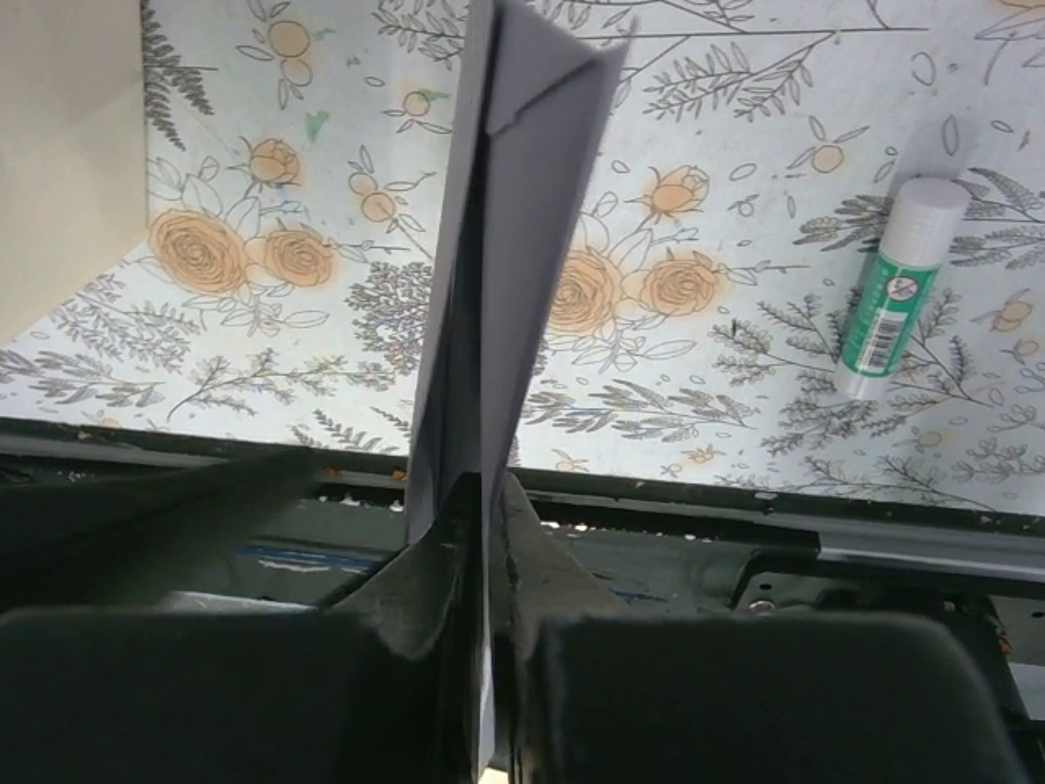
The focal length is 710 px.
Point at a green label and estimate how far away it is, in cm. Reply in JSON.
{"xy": [895, 285], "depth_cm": 23.1}
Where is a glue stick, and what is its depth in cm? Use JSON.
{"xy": [929, 203], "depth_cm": 21.4}
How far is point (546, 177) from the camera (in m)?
0.091
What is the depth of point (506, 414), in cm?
10.6
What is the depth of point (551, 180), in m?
0.089
